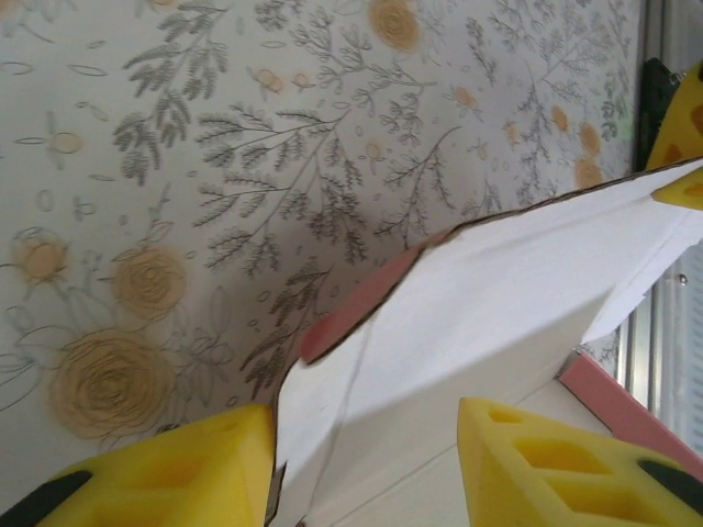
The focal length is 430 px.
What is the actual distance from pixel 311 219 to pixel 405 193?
6.5cm

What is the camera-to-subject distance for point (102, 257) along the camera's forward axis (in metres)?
0.170

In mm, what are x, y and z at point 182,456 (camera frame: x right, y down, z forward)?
(-30, 33, 73)

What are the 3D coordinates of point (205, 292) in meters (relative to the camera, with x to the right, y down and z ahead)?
(-0.065, 0.012, 0.186)

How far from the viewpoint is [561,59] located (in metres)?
0.367

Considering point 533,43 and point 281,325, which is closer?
point 281,325

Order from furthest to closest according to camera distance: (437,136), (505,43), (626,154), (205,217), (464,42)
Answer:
(626,154) > (505,43) > (464,42) > (437,136) > (205,217)

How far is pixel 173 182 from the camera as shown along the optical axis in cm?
18.9

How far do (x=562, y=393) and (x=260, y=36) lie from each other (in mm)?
283

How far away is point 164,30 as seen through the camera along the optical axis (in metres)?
0.201

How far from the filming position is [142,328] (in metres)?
0.171

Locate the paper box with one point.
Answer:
(516, 296)

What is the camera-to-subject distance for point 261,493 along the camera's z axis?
8.3cm

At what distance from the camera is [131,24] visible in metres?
0.194

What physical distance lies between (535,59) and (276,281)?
0.292 metres

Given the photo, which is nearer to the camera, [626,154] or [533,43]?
[533,43]

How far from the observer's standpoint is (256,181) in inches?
8.19

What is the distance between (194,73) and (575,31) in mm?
355
